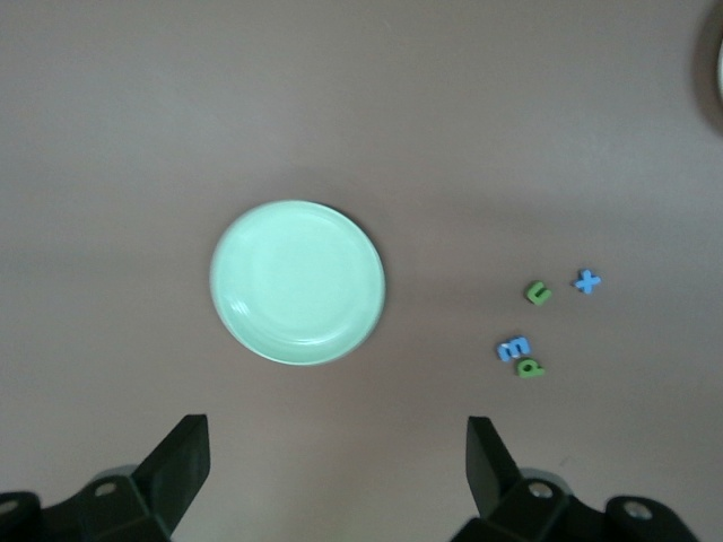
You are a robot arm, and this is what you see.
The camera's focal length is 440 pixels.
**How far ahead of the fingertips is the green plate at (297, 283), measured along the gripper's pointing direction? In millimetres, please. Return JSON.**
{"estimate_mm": 374}

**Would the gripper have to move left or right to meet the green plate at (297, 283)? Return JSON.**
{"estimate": "left"}

